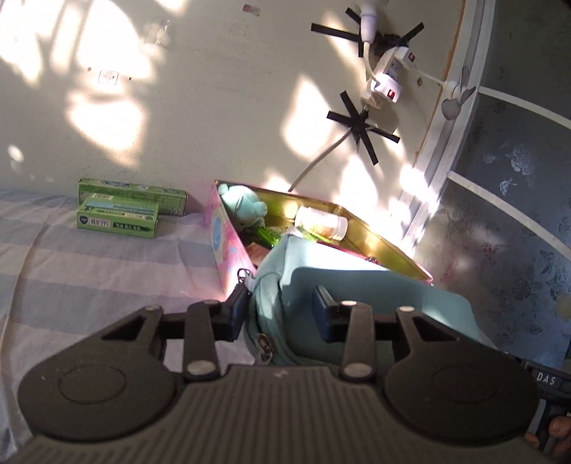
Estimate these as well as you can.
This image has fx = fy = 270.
**Question:** From the camera, how far is the power strip located at [387, 76]? I need it in mm.
**Answer:** 426

**Question:** If I'm looking through this camera, how far away is the striped bed sheet located at [71, 271]? I need it in mm.
**Answer:** 229

**Question:** How distant is the striped bed sheet located at [71, 271] from the power strip located at [387, 76]? I need it in mm.
**Answer:** 596

